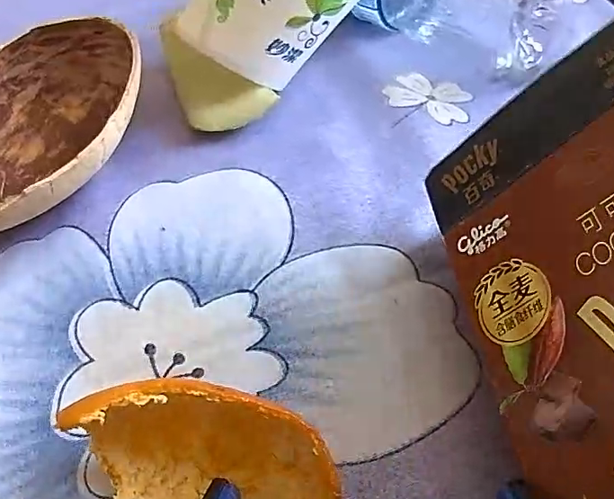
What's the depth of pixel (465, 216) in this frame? 144 mm
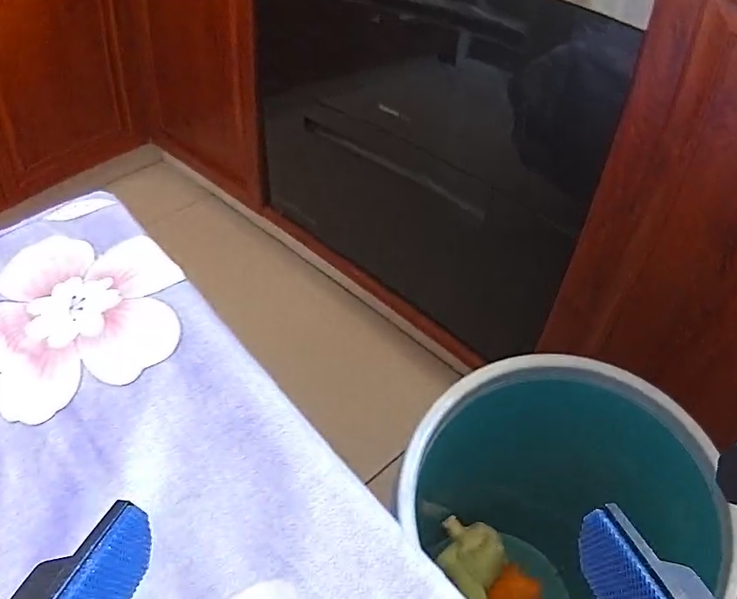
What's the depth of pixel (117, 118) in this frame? 1178 mm
